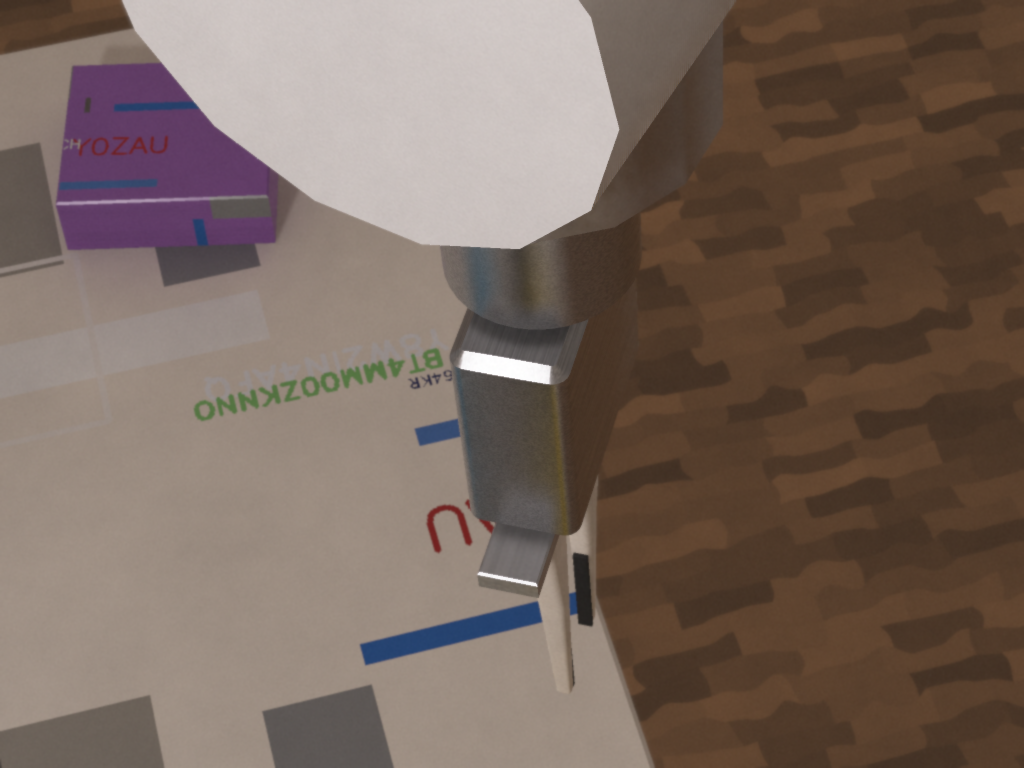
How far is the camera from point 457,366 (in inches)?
20.22

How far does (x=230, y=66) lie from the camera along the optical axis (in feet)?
1.41

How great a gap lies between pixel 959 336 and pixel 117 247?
1274 millimetres

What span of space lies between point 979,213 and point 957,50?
0.697 ft

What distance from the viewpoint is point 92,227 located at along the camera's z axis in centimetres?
92.1

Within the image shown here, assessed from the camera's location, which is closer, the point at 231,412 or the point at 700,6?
the point at 700,6

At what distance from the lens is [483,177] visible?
41.7 cm

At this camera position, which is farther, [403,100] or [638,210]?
[638,210]

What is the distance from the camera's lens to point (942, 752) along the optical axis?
1.83 meters

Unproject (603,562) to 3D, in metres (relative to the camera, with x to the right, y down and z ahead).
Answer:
(0.077, 0.150, 1.940)

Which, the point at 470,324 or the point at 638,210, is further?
the point at 470,324

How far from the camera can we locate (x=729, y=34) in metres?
2.31

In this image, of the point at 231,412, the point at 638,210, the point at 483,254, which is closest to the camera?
the point at 638,210

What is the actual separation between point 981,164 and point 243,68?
1842 mm

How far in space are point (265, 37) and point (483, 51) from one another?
1.94 inches

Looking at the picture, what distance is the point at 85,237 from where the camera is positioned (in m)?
0.93

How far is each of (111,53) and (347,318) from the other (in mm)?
183

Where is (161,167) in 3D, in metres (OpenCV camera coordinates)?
(-0.140, -0.086, 0.919)

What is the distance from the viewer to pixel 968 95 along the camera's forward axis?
2.25 meters

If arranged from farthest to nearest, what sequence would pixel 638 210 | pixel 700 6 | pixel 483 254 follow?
pixel 483 254
pixel 638 210
pixel 700 6

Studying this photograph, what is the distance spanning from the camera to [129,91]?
944 millimetres

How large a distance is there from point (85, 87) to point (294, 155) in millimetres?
527

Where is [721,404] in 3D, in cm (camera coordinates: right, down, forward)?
(18.5, 1.8, 203.5)
